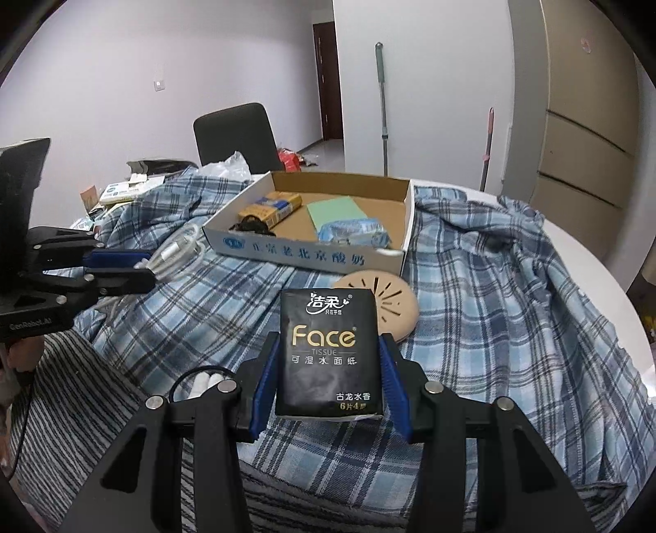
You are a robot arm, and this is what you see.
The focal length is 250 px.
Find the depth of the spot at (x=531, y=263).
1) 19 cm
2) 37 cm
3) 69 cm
1

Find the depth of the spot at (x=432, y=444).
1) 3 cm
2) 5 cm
2

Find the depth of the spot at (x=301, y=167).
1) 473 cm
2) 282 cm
2

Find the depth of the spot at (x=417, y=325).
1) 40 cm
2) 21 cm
2

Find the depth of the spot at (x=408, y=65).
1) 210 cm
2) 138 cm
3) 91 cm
3

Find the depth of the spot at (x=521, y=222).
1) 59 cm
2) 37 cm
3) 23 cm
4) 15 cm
3

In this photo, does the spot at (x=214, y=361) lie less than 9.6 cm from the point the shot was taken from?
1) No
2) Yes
1

